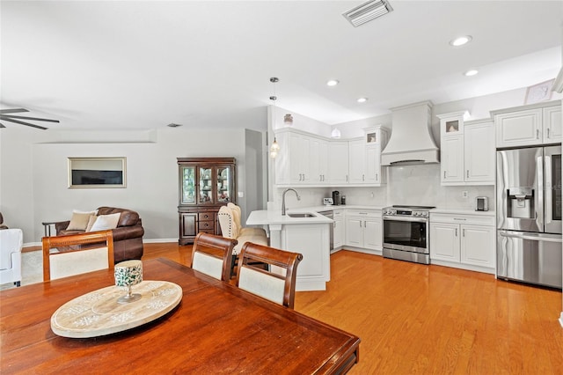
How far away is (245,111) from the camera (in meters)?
4.74

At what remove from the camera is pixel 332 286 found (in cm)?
324

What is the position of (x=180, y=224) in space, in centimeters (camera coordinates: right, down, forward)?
(-226, 82, 571)

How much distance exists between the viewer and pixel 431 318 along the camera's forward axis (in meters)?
2.43

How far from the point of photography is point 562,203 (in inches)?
115

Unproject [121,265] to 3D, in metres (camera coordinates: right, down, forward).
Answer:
(-0.70, 0.34, 1.12)

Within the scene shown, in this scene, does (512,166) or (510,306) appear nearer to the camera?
(510,306)

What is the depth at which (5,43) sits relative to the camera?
2422 millimetres

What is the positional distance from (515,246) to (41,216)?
29.4 feet

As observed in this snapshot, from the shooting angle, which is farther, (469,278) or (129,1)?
(469,278)

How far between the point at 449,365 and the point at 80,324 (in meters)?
2.24

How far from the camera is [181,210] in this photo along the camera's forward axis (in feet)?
18.8

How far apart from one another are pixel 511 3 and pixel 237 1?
214cm

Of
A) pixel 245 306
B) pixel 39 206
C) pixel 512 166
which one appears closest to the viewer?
pixel 245 306

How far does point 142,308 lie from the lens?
3.43ft

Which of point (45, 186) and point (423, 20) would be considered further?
point (45, 186)

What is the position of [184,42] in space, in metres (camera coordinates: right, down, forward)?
(-0.94, -1.40, 2.46)

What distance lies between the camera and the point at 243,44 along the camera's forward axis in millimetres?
2500

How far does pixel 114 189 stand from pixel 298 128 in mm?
4642

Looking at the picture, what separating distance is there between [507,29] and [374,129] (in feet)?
8.24

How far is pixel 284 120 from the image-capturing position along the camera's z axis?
425 centimetres

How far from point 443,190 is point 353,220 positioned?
63.5 inches

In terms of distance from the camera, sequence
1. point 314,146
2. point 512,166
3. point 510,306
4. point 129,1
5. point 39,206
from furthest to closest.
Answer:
point 39,206
point 314,146
point 512,166
point 510,306
point 129,1
